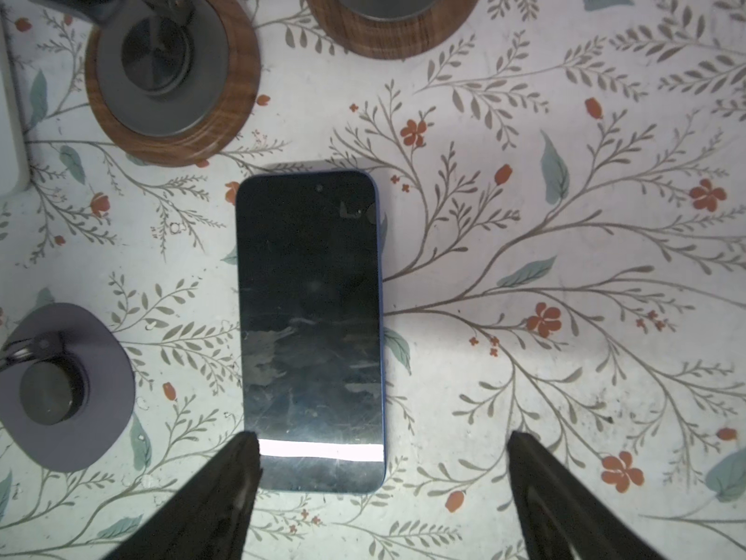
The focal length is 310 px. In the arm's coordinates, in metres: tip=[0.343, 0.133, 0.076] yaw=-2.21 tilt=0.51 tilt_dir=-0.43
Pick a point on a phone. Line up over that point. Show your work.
Phone: at (305, 216)
Going straight down, the gripper lands at: (396, 383)
Offset right in the image ≈ -0.042 m
Offset up in the image ≈ 0.077 m
Image right, in the arm's axes = (cos(yaw), sin(yaw)) = (cos(-2.21), sin(-2.21)) = (-0.597, -0.803)
Image up, in the arm's axes = (-sin(yaw), cos(yaw)) = (0.803, -0.597)
Move = offset right × image right + offset up × image up = -0.042 × (-0.597, -0.803) + 0.077 × (0.803, -0.597) = (0.087, -0.012) m
Goal = tip + move = (0.343, 0.133) + (0.087, -0.012) = (0.430, 0.121) m
Distance to move = √(0.087² + (-0.012)²) = 0.088 m
Lined up before moving (within 0.02 m)? 0.088 ≥ 0.02, so no
